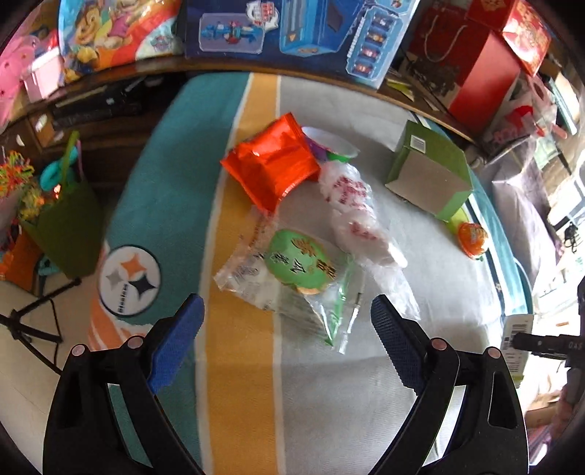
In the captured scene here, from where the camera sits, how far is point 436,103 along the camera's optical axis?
1.532 ft

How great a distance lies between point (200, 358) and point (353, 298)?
4.82 inches

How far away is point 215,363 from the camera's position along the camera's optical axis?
0.419 feet

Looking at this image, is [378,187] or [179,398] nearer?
[179,398]

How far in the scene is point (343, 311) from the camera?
162mm

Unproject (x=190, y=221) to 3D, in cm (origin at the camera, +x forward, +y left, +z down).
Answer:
(17.5, 7.9, -1.3)

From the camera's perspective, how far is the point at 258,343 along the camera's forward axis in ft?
0.46

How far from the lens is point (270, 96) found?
305 mm

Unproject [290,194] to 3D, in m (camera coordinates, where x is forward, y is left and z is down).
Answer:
(0.208, -0.004, -0.040)

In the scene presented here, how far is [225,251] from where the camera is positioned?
0.553 feet

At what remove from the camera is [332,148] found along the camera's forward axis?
221 mm

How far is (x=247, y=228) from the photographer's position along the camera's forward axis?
6.94 inches

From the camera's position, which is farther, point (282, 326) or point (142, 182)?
point (142, 182)

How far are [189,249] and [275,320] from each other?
0.09m

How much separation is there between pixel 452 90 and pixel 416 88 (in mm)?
131

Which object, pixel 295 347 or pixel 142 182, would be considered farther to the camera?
pixel 142 182

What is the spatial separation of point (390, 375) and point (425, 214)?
19.1cm
